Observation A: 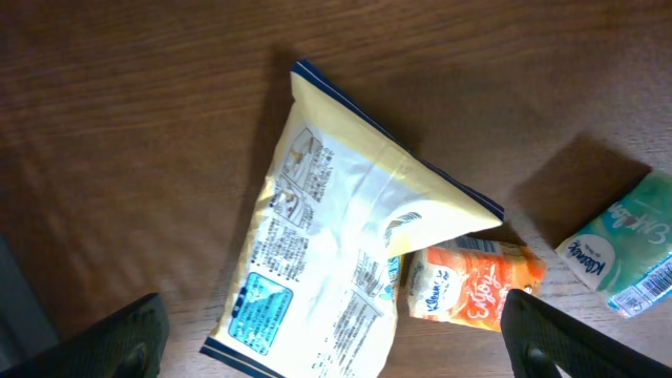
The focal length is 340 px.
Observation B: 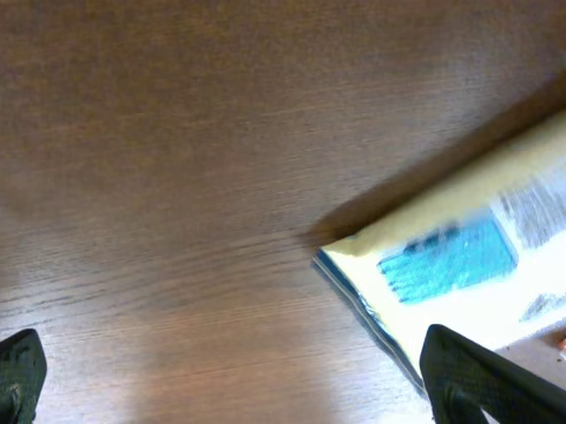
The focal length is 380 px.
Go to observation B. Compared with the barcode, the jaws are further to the left in the image.
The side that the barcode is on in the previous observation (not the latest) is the right.
